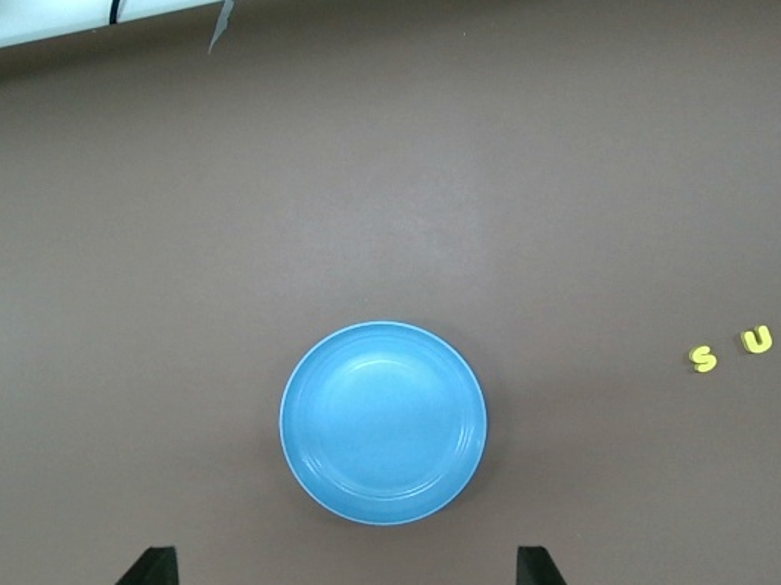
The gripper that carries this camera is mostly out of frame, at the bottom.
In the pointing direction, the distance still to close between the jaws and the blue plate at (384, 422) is 16in.
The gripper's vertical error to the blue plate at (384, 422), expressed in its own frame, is 2in down.
